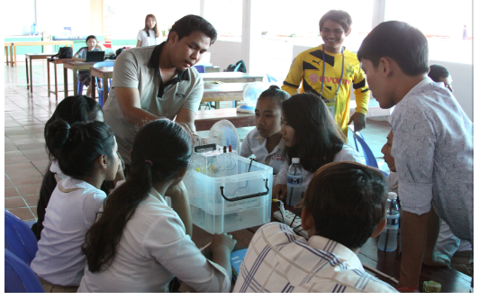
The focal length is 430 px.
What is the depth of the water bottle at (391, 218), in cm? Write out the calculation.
Edges: (391, 191), (386, 251)
Actual size ≈ 19.2 cm
Apparent size = √((391 − 386)² + (251 − 191)²) = 60 px
Depth = focal length × actual size / apparent size = 430 × 19.2 / 60 = 137.6 cm
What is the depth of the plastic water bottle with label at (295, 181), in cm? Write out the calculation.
Edges: (295, 157), (293, 205)
Actual size ≈ 20.1 cm
Apparent size = √((295 − 293)² + (205 − 157)²) = 48 px
Depth = focal length × actual size / apparent size = 430 × 20.1 / 48 = 180.1 cm
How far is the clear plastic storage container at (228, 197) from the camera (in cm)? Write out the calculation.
Edges: (184, 183), (272, 183)
Actual size ≈ 31.9 cm
Apparent size = 272 − 184 = 88 px
Depth = focal length × actual size / apparent size = 430 × 31.9 / 88 = 155.9 cm
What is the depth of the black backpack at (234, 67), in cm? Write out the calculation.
Edges: (223, 70), (246, 71)
Actual size ≈ 39.8 cm
Apparent size = √((246 − 223)² + (71 − 70)²) = 23 px
Depth = focal length × actual size / apparent size = 430 × 39.8 / 23 = 744.1 cm
